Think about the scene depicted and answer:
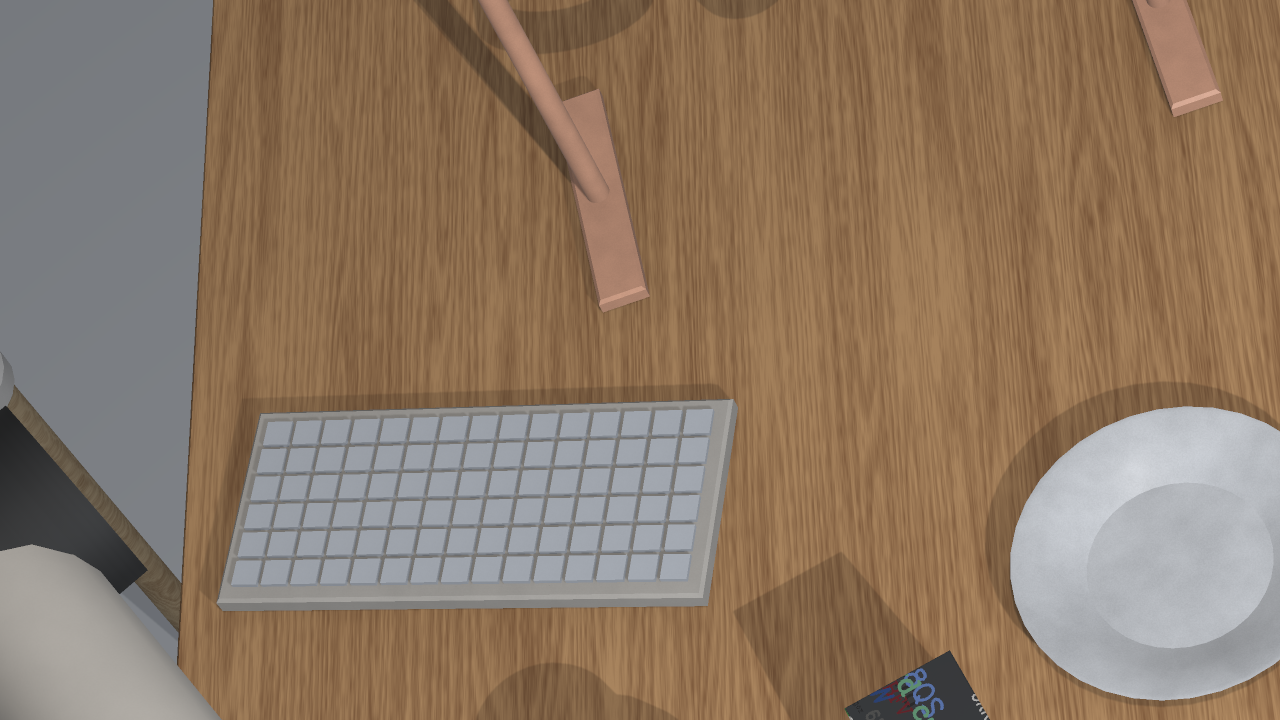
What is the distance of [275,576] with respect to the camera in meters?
2.117

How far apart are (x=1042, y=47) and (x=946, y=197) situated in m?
0.116

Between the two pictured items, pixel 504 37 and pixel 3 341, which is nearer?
pixel 504 37

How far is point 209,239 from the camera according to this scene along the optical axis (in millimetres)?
2292

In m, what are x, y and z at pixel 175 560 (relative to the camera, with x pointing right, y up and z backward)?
(-0.398, -0.172, -3.100)

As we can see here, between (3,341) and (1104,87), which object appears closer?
(1104,87)

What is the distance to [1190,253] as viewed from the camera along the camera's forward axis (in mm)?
2066

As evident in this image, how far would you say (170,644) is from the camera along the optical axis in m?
3.054

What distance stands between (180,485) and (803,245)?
3.681 ft

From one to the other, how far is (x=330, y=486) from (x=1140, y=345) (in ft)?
1.585

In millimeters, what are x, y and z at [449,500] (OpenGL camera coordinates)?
(-111, -82, -2108)

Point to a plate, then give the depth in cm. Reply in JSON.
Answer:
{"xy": [1157, 554], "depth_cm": 196.4}

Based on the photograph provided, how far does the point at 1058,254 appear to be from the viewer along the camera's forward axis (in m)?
2.092

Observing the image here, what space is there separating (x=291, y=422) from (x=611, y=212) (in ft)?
0.758

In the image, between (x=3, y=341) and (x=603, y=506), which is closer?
(x=603, y=506)

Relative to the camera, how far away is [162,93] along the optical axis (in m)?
3.393

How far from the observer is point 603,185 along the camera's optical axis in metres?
2.191

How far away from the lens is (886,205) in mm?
2148
